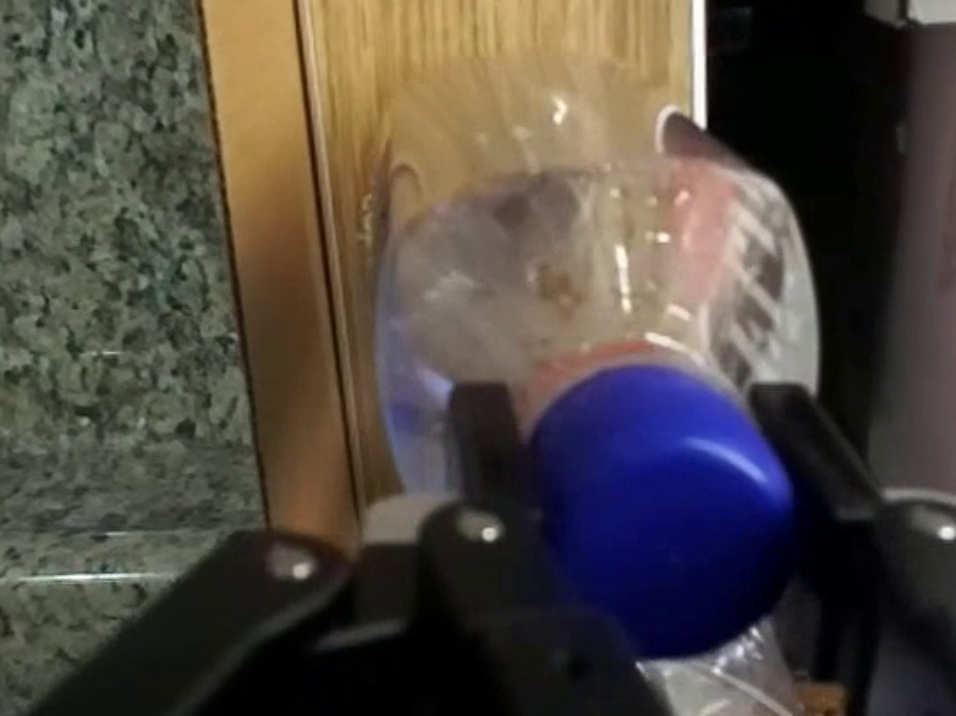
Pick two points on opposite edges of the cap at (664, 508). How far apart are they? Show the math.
Real size ≈ 3.4 cm
Edge pixels: (581, 380), (743, 630)
Size in the image = √((743 − 581)² + (630 − 380)²) = 298 px
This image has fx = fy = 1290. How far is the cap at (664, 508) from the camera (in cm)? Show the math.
Distance = focal length × real size / size in the image = 1290 × 3.4 / 298 = 14.7 cm
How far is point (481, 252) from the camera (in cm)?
18.7
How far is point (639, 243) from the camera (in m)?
0.181
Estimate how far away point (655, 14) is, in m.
0.302
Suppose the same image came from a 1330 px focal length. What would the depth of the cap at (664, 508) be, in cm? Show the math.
Distance = focal length × real size / size in the image = 1330 × 3.4 / 298 = 15.2 cm
